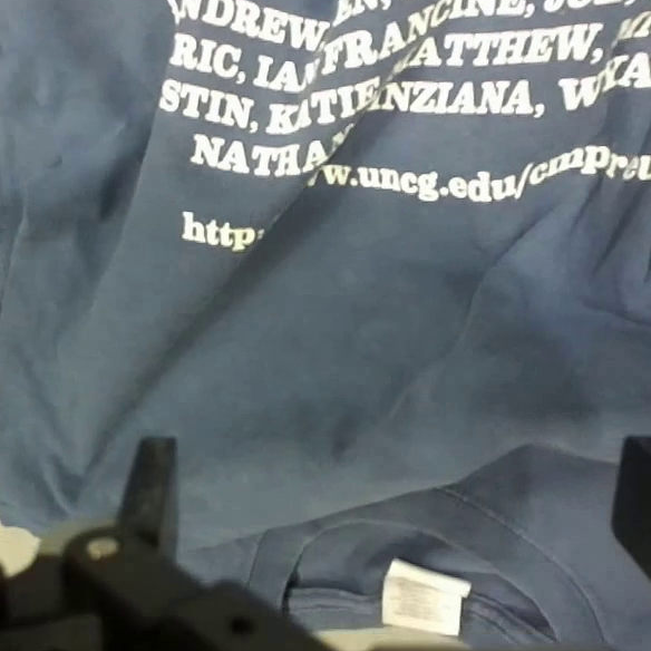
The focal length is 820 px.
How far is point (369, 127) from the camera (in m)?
0.30
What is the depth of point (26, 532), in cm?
45.0
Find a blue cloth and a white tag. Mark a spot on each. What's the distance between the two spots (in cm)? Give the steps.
Blue cloth: at (378, 342), depth ≈ 32.6 cm
White tag: at (423, 599), depth ≈ 36.9 cm
Difference in the image plane ≈ 11.8 cm
Depth difference = 36.9 - 32.6 = 4.3 cm
Total distance = √(difference in the image plane² + depth difference²) = √(11.8² + 4.3²) = 12.6 cm
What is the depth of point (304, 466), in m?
0.36
